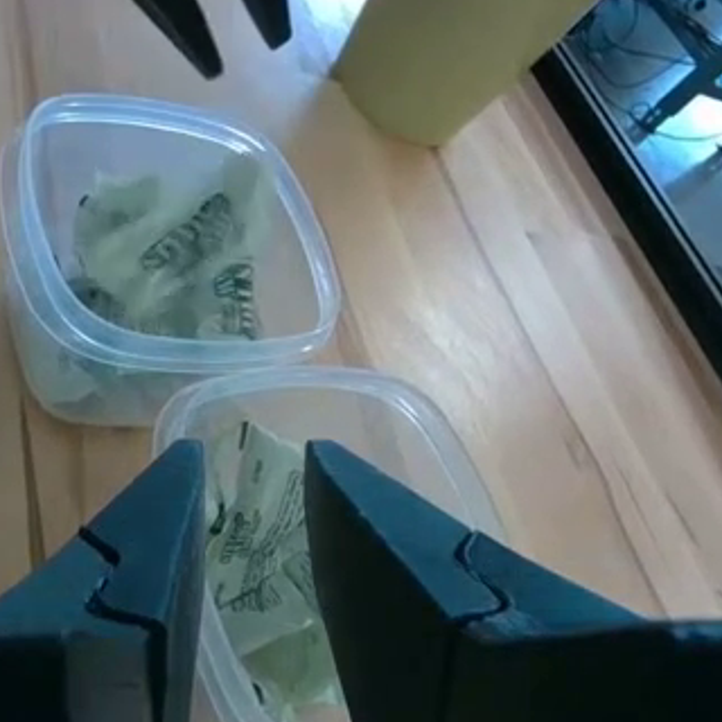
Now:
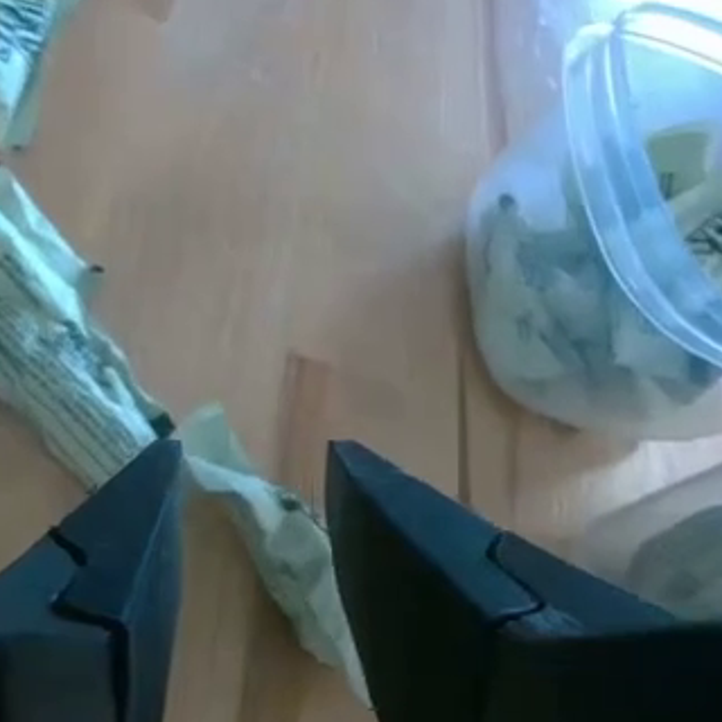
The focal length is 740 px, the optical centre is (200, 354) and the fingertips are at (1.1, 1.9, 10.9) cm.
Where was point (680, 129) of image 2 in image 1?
[138, 175]
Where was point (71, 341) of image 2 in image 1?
out of view
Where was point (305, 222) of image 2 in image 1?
out of view
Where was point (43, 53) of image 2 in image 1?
out of view
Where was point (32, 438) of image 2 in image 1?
out of view
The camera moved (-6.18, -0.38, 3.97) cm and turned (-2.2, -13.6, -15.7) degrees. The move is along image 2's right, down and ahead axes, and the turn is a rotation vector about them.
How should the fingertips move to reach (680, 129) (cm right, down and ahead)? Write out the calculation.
Same point in image 1: (138, 175)
Lens distortion: small
Corrected for the turn = (138, 175) rotated by (2.2, 13.6, 15.7) degrees = (369, 156)
Shift in x = 369 - 680 = -311 px
Pixels from centre = 369 - 200 = 169 px
Depth = (focal length * move right - pixels from centre * move ahead) / shift = (740 * (-6.18) - 169 * 3.97) / (-311) = (-4573.2 - 670.93) / (-311) = -5244.13 / (-311) = 16.9 cm
Right of the camera: about 11.2 cm
Down from the camera: about -5.2 cm
From the fingertips = (right, down, depth) - fingertips = (11.2, -5.2, 16.9) - (1.1, 1.9, 10.9) = (10.1, -7.1, 6.0) cm
Between the fingers? no
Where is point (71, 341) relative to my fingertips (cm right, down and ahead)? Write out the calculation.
Same point in image 1: out of view, so can't triangulate
Estimated depth: about 12.6 cm
Right of the camera = (x - centre x) * depth / focal length = (71 - 200) * 12.6 / 740 = -2.2 cm
Down from the camera = (y - centre y) * depth / focal length = (341 - 354) * 12.6 / 740 = -0.2 cm
From the fingertips = (right, down, depth) - fingertips = (-2.2, -0.2, 12.6) - (1.1, 1.9, 10.9) = (-3.3, -2.1, 1.7) cm
Between the fingers? no
